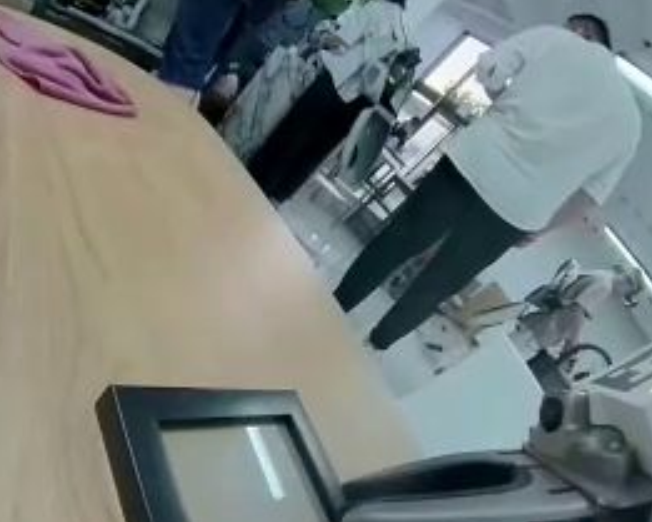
Prompt: Checking: how far is the point at <243, 253> from my camera right now? Round it. Write numbers in words.
Response: Thirty-two centimetres.

Prompt: Camera-to-point at <68, 350> range? Round it. Write numbers in words.
Response: Twelve centimetres.

Prompt: what is distance of the point at <368, 206> to the camera
Round it. Write numbers in words.
Response: Four hundred twenty-eight centimetres.

Prompt: Along the viewing direction, how far away is the point at <368, 448>? Round it. Write numbers in words.
Response: Twenty-five centimetres.

Prompt: Which is nearer to us in this shot, the point at <178, 415> or the point at <333, 323>?
Response: The point at <178, 415>.

Prompt: the point at <413, 360> further than 100 centimetres from cam
Reply YES or NO.
Response: YES.

